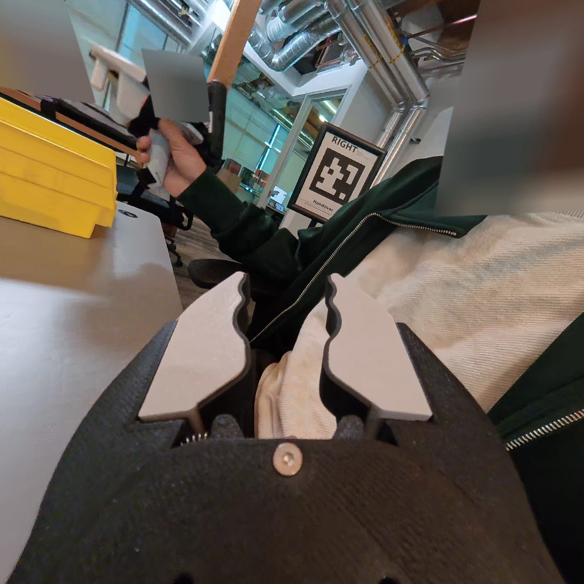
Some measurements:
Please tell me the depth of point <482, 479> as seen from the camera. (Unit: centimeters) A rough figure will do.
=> 5 centimeters.
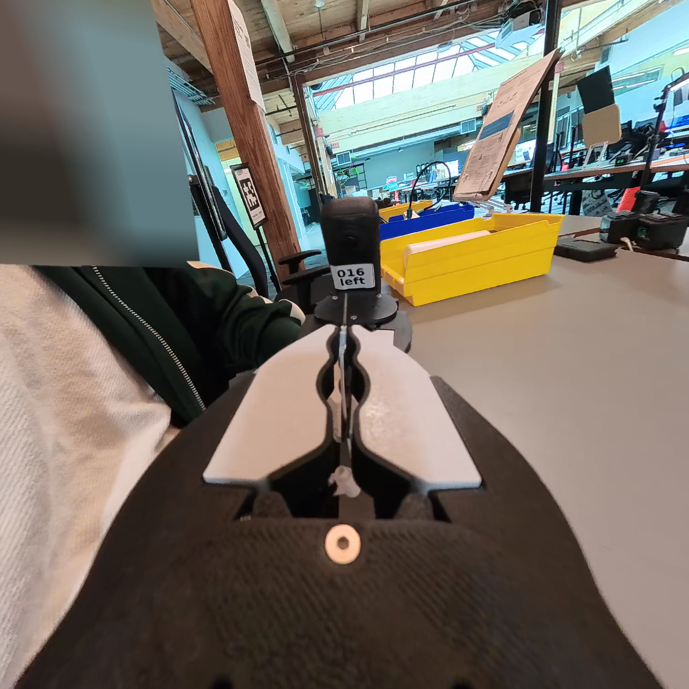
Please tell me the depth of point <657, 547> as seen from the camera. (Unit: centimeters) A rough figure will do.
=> 16 centimeters.
